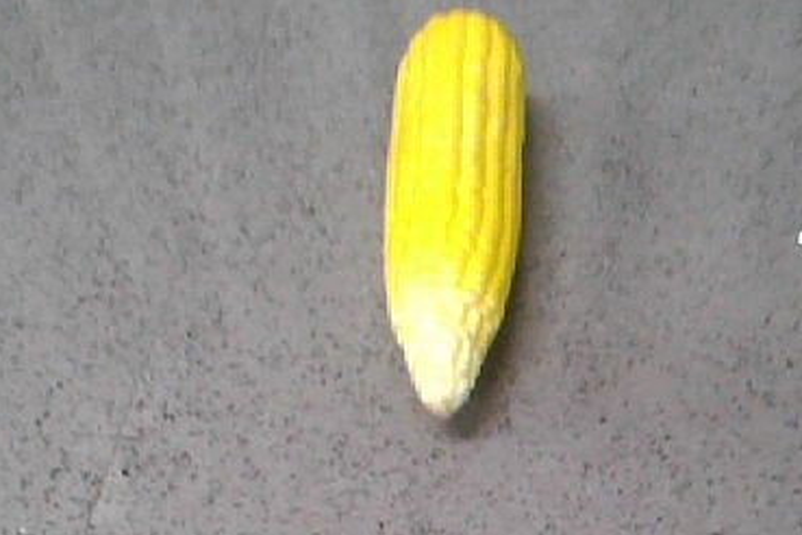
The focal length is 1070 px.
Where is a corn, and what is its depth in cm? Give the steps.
Pixel: (459, 94)
Opposite edges: (385, 211), (520, 216)
Apparent size = sqrt((520 - 385)^2 + (216 - 211)^2) = 135 px
True size ≈ 4.5 cm
Depth = focal length * true size / apparent size = 1070 * 4.5 / 135 = 35.7 cm
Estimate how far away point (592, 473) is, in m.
0.329
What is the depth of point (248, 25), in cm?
50.0
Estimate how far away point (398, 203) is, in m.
0.358
